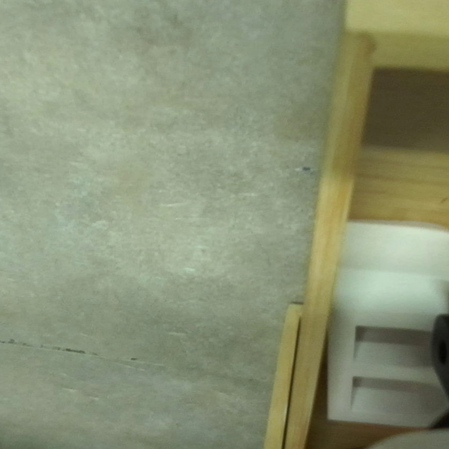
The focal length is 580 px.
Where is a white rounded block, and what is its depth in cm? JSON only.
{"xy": [405, 258], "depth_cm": 17.9}
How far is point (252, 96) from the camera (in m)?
0.177
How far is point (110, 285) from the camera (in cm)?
26.5
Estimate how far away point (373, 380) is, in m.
0.198
